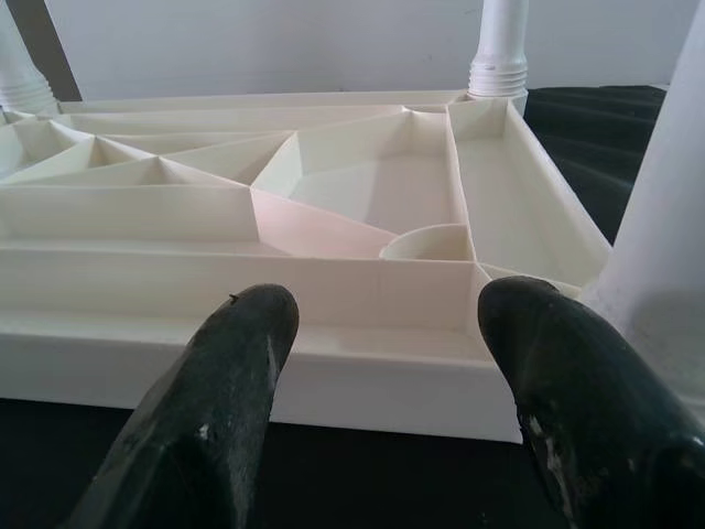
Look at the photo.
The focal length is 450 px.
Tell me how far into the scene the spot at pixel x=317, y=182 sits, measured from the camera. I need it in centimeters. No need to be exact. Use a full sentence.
The depth of the spot at pixel x=317, y=182 is 29 cm.
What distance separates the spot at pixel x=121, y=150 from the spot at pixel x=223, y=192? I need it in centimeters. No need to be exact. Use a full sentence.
The estimated distance from the spot at pixel x=223, y=192 to the spot at pixel x=121, y=150 is 12 cm.
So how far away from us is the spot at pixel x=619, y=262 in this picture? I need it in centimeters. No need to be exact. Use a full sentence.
From the viewpoint of this photo, the spot at pixel x=619, y=262 is 10 cm away.
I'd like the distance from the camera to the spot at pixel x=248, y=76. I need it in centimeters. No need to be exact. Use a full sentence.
The spot at pixel x=248, y=76 is at a depth of 49 cm.
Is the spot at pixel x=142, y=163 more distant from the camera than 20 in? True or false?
False.
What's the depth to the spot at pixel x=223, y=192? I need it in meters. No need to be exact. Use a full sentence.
The spot at pixel x=223, y=192 sits 0.23 m from the camera.
